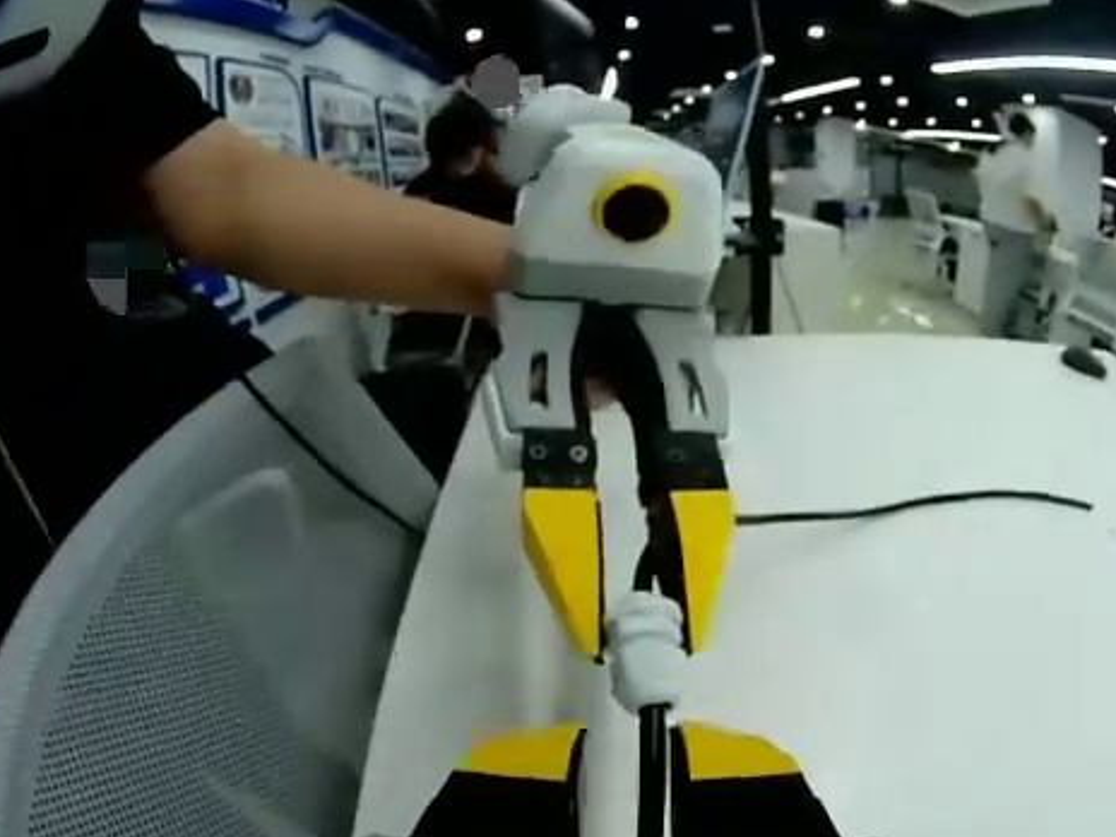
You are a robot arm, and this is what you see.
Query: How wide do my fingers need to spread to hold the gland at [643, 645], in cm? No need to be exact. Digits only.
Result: 2
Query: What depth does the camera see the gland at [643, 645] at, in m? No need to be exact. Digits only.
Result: 0.12
